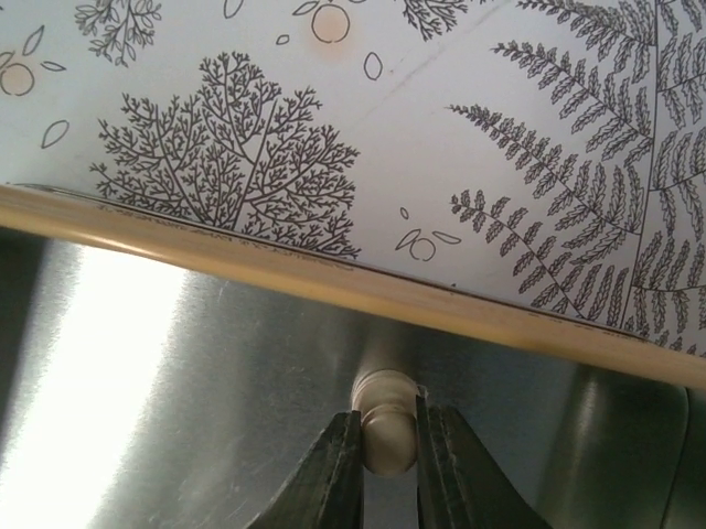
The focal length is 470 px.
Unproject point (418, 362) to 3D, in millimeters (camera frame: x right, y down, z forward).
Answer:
(16, 23, 110)

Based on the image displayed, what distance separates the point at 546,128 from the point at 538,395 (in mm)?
65

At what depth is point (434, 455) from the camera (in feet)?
0.242

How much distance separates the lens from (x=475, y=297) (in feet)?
0.377

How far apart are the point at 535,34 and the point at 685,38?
1.52 inches

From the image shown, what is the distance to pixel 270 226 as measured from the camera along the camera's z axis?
4.50 inches

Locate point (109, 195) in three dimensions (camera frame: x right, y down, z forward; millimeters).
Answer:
(-56, -16, 114)

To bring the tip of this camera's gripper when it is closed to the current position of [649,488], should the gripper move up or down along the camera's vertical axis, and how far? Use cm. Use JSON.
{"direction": "down", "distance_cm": 2.1}

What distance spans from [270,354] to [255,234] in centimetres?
2.8

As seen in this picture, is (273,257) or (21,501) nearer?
(273,257)

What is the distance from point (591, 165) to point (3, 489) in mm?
157

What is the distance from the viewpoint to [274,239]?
115 mm

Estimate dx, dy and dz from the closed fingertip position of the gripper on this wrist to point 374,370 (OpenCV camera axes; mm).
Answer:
(-4, -10, 15)

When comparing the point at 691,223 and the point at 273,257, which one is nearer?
the point at 273,257

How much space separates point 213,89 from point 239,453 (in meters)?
0.085

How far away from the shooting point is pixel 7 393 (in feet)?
0.360

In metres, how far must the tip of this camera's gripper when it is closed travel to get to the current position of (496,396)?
0.031

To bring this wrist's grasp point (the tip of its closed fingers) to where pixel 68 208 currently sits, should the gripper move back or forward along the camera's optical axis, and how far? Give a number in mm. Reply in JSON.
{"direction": "back", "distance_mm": 33}

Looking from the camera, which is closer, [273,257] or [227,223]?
[273,257]

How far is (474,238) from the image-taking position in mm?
114

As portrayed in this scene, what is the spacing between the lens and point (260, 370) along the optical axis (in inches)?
4.32

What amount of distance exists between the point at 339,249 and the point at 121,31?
7.1 centimetres

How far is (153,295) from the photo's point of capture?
0.356ft

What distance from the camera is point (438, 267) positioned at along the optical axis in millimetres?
115

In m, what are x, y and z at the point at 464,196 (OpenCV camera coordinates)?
(0.027, -0.016, 0.114)
